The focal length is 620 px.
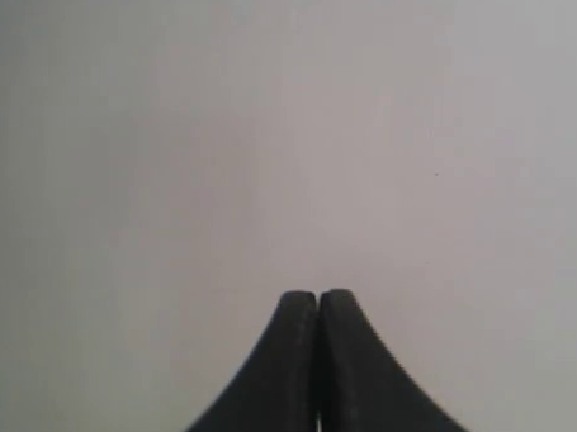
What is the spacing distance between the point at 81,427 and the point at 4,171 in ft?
1.349

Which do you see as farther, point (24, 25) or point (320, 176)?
point (24, 25)

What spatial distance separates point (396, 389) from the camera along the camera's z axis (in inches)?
3.31

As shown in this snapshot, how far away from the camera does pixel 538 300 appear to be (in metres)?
0.739

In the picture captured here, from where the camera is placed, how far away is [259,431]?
7.5 centimetres

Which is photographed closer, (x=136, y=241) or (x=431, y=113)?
(x=431, y=113)

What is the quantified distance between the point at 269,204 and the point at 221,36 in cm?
23.8

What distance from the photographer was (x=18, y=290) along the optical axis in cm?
101.4

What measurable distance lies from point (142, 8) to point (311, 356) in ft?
2.806

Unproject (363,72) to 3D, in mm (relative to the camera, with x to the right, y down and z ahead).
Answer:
(94, -181, 775)

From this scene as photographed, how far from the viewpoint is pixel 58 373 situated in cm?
101.6

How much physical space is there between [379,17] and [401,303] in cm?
36.0

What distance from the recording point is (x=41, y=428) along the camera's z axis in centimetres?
104.0

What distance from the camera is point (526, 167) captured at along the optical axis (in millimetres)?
722

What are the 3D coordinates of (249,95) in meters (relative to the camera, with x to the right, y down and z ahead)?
(-0.053, -0.162, 0.832)

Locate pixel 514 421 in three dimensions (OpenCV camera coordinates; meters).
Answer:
(0.270, 0.244, 0.767)

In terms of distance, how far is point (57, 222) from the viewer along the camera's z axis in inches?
37.96

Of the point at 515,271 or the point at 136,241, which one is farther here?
the point at 136,241

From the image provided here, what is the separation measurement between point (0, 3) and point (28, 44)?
0.254ft

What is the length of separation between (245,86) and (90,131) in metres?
0.252

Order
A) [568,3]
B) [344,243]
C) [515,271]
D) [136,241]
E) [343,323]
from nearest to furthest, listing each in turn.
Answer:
[343,323]
[568,3]
[515,271]
[344,243]
[136,241]

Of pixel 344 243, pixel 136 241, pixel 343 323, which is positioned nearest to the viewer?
pixel 343 323

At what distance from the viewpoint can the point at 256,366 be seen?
9.0 cm
